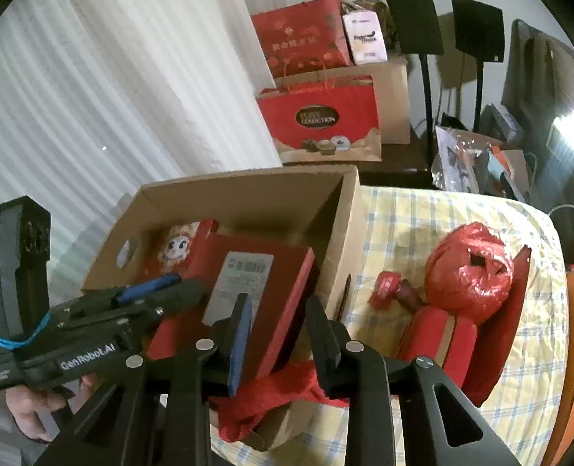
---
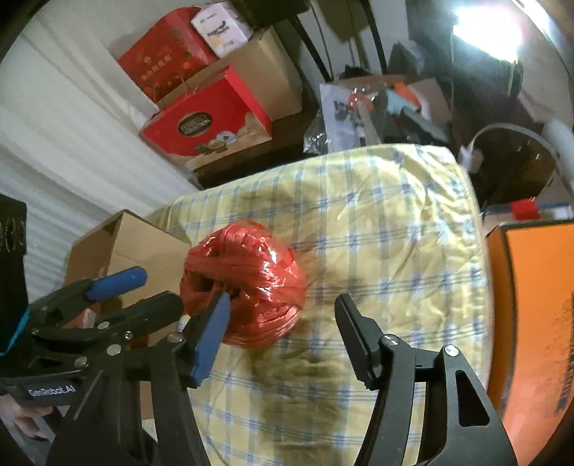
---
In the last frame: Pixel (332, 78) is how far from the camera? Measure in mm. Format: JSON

{"value_mm": 621}

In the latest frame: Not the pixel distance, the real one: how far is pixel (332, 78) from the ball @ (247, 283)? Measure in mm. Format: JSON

{"value_mm": 798}

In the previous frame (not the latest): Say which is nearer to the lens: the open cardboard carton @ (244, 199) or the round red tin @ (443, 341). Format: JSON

{"value": "round red tin"}

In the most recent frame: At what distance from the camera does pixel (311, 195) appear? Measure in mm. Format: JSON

{"value_mm": 230}

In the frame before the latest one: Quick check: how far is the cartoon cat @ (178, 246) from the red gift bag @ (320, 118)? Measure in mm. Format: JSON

{"value_mm": 460}

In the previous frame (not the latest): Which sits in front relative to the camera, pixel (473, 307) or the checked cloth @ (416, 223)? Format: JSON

{"value": "pixel (473, 307)"}

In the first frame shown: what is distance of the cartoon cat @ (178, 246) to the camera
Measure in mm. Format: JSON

{"value_mm": 354}

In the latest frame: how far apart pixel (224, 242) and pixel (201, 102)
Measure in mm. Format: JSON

{"value_mm": 472}

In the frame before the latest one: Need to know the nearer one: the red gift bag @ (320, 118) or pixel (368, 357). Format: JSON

{"value": "pixel (368, 357)"}

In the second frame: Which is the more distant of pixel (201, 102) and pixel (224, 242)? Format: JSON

{"value": "pixel (201, 102)"}

